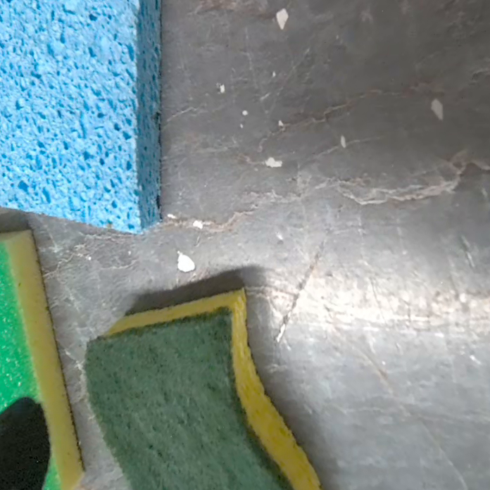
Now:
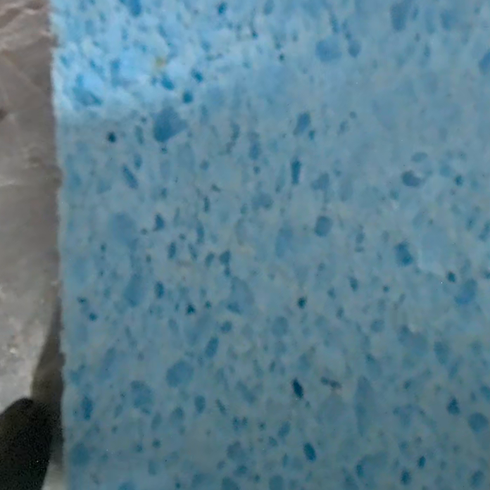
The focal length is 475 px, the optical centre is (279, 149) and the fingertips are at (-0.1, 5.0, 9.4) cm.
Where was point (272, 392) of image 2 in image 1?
[50, 115]
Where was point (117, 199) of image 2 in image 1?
out of view
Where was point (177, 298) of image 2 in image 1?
[17, 70]
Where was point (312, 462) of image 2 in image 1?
[66, 151]
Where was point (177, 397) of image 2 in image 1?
[18, 115]
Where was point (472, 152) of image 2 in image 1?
[113, 4]
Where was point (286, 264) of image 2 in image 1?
[51, 56]
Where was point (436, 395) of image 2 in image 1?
[109, 121]
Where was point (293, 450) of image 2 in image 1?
[59, 144]
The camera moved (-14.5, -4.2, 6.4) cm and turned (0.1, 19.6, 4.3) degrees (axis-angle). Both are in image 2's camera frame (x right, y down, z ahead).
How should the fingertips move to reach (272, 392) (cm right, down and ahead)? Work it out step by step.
In image 1: (50, 115)
Lens distortion: small
With the camera's turn undone = (50, 115) rotated by (-0.1, -19.6, -4.3) degrees = (-204, 136)
Disparity in x = -204 − 272 = -476 px
Pixels from centre = -204 − 279 = -483 px
Depth = (focal length × move right − pixels from centre × move ahead) ÷ disparity = (475 × (-14.5) − (-483) × 6.4) ÷ (-476) = (-6887.5 − (-3091.2)) ÷ (-476) = -3796.3 ÷ (-476) = 8.0 cm
Right of the camera ≈ -0.1 cm
Down from the camera ≈ 3.8 cm
Offset = (right, down, depth) − fingertips = (-0.1, 3.8, 8.0) − (-0.1, 5.0, 9.4) = (0.0, -1.2, -1.4) cm
Between the fingers? maybe
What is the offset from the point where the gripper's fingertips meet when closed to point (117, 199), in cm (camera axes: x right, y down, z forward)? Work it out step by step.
In image 1: out of view, so can't triangulate
Estimated depth ≈ 7.5 cm
Right of the camera = (x − centre x) × depth ÷ focal length = (117 − 279) × 7.5 ÷ 475 = -2.6 cm
Down from the camera = (y − centre y) × depth ÷ focal length = (199 − 149) × 7.5 ÷ 475 = 0.8 cm
Offset = (right, down, depth) − fingertips = (-2.6, 0.8, 7.5) − (-0.1, 5.0, 9.4) = (-2.5, -4.2, -1.9) cm
Between the fingers? no
